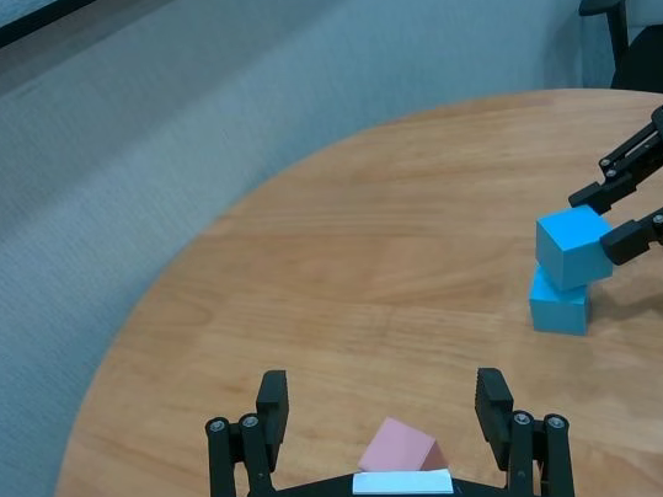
Operator: From the camera's point of view, which is nearer: the dark office chair at pixel <609, 3> or the pink cube at pixel <400, 448>?
A: the pink cube
B: the dark office chair
Robot: A: the pink cube
Operator: am i right that the spot at pixel <167, 175> is further from camera than the spot at pixel <460, 453>
A: No
B: Yes
Robot: B: Yes
Operator: In this picture, how far from the camera is the spot at pixel <615, 239>?
A: 12.1 cm
B: 6.2 cm
C: 23.2 cm
Robot: C: 23.2 cm
Operator: 30 cm — is the spot at pixel <121, 39> closer than that to the camera?
A: No
B: Yes
Robot: A: No
Operator: Give me the range from the camera to the spot at pixel <197, 315>.
A: 28.8 cm
B: 43.9 cm
Robot: B: 43.9 cm
Operator: Depth reading at the spot at pixel <496, 235>?
A: 70.3 cm
B: 37.0 cm
Robot: B: 37.0 cm
